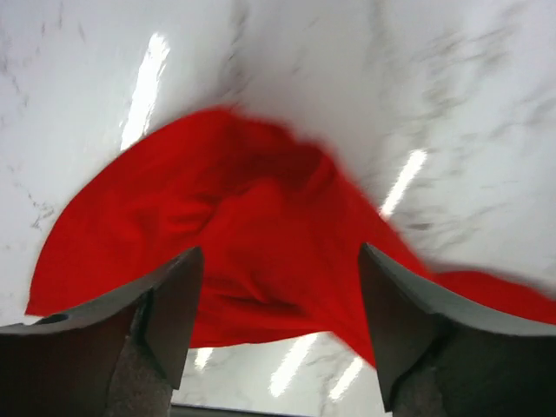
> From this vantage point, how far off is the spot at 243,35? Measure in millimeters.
238mm.
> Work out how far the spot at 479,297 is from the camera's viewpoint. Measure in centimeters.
39.0cm.
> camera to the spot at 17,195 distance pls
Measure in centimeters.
25.7cm.
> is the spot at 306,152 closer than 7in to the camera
No.
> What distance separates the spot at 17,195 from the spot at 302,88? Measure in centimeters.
23.3cm.
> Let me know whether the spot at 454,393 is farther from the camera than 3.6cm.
Yes.
